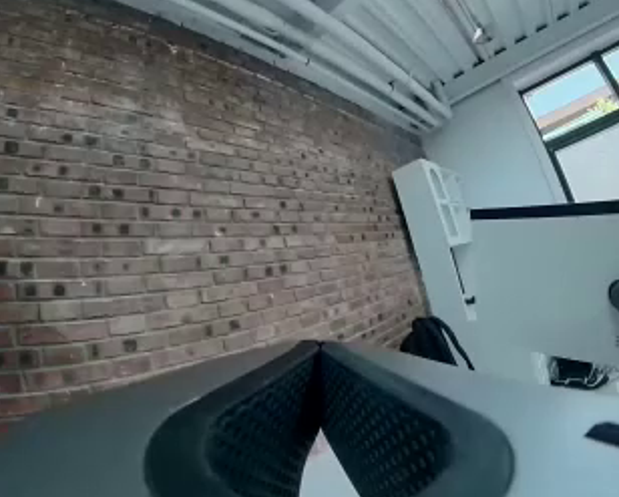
Farther one, the spot at pixel (421,161) or the spot at pixel (181,33)? spot at pixel (421,161)
Next, the distance between the spot at pixel (421,161) and the spot at pixel (181,33). In metres, please. Leave out the unit. 1.68
For this image, determine the depth of the spot at pixel (294,168). In metres, please. Leave out the unit. 1.51
If I'm looking through this camera, how far away is the spot at pixel (415,282), in metres? Leave out the unit. 2.10
Give me the range from the camera to the spot at pixel (107,143). In metres, please. Leave out the unit. 0.88
Along the viewing direction, how far away is the spot at pixel (408,65), in metres? Leave out the unit. 2.31
What is the depth value of the spot at pixel (81,87), in metres? Leave out the unit. 0.82
